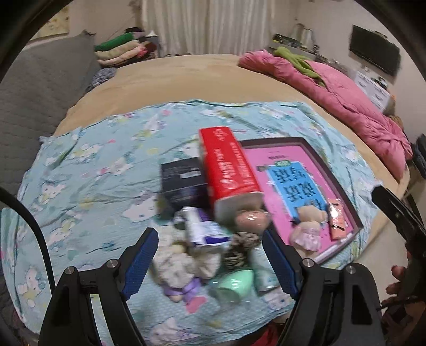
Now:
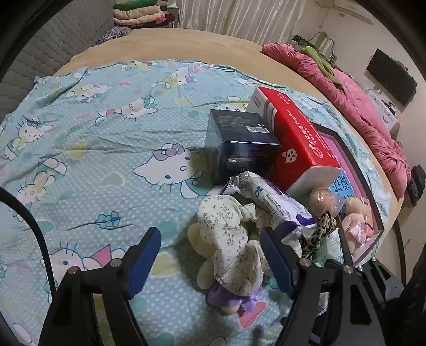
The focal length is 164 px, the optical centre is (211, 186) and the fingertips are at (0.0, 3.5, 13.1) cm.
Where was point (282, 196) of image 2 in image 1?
[202, 223]
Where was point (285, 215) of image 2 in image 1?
[193, 238]
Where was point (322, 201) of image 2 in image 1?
[242, 222]
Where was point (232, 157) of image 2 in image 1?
[174, 199]
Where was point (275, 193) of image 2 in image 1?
[198, 221]
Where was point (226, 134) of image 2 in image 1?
[165, 184]
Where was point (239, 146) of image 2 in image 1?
[173, 192]
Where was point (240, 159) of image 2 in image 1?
[181, 198]
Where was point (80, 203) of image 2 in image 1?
[92, 237]
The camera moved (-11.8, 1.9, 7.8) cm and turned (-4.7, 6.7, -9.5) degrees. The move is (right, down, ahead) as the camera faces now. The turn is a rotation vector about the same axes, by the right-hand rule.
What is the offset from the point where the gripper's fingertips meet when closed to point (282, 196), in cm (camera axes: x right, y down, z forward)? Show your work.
Match in image 1: (202, 223)
Lens distortion: small
Corrected for the turn = (202, 223) rotated by (4.7, -6.7, 9.5) degrees = (178, 206)
Shift in x = 178 - 282 = -104 px
Pixels from centre = 178 - 211 = -33 px
Depth = (focal length × move right - pixels from centre × move ahead) / shift = (164 × (-11.8) - (-33) × 7.8) / (-104) = (-1935.2 - (-257.4)) / (-104) = -1677.8 / (-104) = 16.1 cm
Right of the camera ≈ 7.5 cm
Down from the camera ≈ 1.1 cm
From the fingertips = (right, down, depth) - fingertips = (7.5, 1.1, 16.1) - (0.0, 3.5, 13.1) = (7.5, -2.4, 3.0) cm
Would the fingertips close on that exact spot? no
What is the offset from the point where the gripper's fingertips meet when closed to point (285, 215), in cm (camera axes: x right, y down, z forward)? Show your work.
Match in image 1: (193, 238)
Lens distortion: too large to triangulate
Depth ≈ 12.5 cm
Right of the camera ≈ 6.2 cm
Down from the camera ≈ 2.5 cm
From the fingertips = (right, down, depth) - fingertips = (6.2, 2.5, 12.5) - (0.0, 3.5, 13.1) = (6.2, -1.0, -0.6) cm
Would the fingertips close on that exact spot? no
